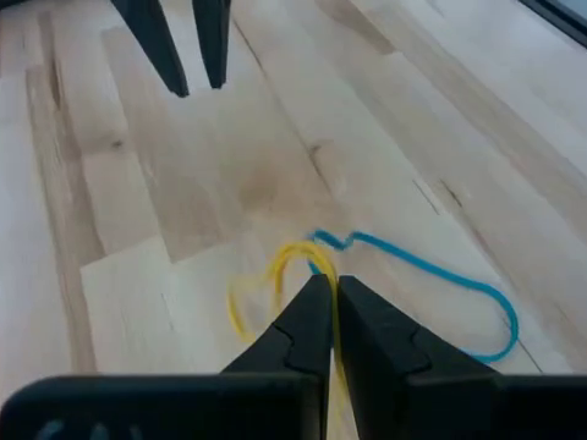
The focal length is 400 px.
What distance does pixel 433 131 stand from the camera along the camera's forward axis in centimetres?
22.0

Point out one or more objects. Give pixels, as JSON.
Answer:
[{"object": "blue rubber band", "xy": [445, 276]}, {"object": "yellow rubber band", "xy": [272, 275]}]

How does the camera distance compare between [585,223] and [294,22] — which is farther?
[294,22]

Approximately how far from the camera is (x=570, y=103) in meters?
0.219

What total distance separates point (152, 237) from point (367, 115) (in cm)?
13.8

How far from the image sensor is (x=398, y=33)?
0.266m

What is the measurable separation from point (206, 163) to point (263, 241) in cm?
6.2

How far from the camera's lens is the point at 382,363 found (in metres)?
0.065

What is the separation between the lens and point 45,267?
0.201 m

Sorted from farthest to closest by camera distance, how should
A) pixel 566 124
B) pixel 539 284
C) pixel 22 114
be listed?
1. pixel 22 114
2. pixel 566 124
3. pixel 539 284

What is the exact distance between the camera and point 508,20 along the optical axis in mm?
261

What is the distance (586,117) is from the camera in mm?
213

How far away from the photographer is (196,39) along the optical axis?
0.287 meters

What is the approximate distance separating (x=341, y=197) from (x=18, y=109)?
0.226 meters

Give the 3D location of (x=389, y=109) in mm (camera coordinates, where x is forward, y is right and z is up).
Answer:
(232, 56, 65)

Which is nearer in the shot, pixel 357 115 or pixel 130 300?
pixel 130 300

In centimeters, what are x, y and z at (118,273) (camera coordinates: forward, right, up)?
(19.5, -8.7, -2.6)

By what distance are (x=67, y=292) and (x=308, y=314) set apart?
0.161m
